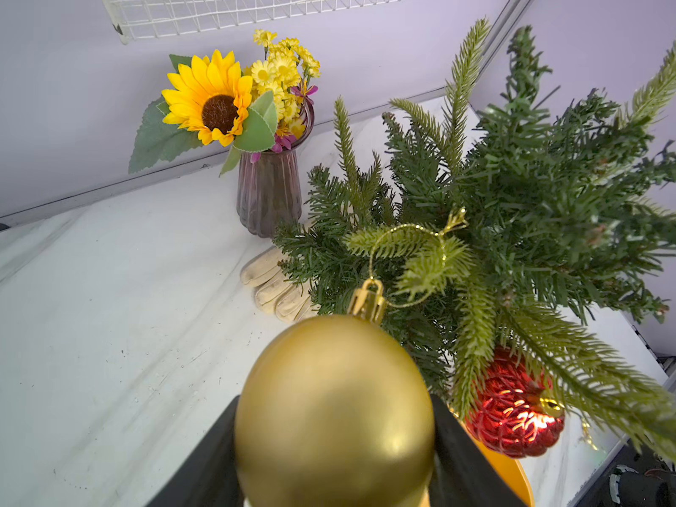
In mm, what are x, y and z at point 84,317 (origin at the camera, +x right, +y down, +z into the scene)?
(-340, 81, 385)

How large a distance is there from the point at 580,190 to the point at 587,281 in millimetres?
65

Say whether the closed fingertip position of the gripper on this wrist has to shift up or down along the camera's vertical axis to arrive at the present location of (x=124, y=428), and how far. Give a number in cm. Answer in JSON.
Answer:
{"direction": "down", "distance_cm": 15.3}

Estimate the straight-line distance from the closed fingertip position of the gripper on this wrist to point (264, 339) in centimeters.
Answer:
35.0

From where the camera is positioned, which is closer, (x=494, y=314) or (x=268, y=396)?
(x=268, y=396)

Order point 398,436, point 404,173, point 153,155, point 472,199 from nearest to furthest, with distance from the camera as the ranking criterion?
point 398,436, point 472,199, point 404,173, point 153,155

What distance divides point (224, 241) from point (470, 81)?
386 millimetres

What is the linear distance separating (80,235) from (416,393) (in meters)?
0.527

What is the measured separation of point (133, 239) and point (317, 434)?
1.575ft

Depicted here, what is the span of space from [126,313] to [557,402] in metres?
0.474

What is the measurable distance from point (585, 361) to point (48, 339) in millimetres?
547

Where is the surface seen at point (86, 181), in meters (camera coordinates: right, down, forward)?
(-0.386, -0.105, 0.438)

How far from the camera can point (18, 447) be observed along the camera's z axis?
330mm

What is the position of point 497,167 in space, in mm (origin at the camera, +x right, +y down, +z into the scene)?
(75, -38, 133)

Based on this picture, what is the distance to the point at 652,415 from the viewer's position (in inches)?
3.74

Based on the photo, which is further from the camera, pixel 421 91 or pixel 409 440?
pixel 421 91

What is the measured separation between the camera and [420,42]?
21.41 inches

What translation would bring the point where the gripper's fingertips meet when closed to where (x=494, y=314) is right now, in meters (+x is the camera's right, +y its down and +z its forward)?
(0.069, -0.024, 0.030)

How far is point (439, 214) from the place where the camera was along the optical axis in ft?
0.622

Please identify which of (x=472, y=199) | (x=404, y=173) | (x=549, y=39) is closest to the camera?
(x=472, y=199)

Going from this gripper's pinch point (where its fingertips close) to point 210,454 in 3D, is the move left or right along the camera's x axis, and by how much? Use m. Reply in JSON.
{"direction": "left", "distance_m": 0.032}

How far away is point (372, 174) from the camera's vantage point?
28.8 cm

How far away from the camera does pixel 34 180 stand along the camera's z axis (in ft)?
1.308

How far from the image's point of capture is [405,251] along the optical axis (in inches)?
6.37

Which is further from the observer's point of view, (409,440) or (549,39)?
(549,39)

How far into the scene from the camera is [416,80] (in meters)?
0.631

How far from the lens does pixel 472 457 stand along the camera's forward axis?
0.068 metres
